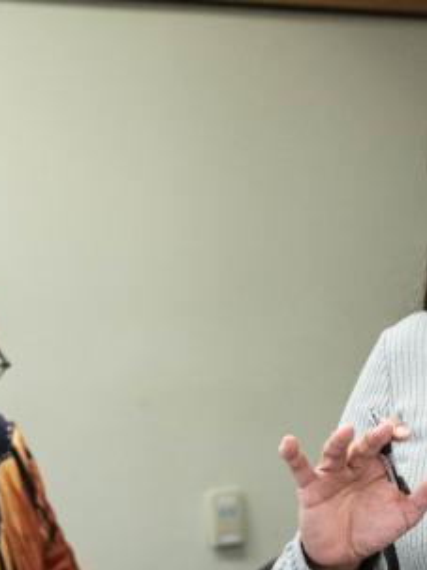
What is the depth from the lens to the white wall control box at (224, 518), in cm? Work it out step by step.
Edges: (225, 487), (232, 549)
Real size across the line of sight: about 12.8 cm
Size in the image = sqrt((232 - 225)^2 + (549 - 487)^2) = 62 px
Focal length: about 1210 px
Distance = focal length * real size / size in the image = 1210 * 12.8 / 62 = 249.8 cm
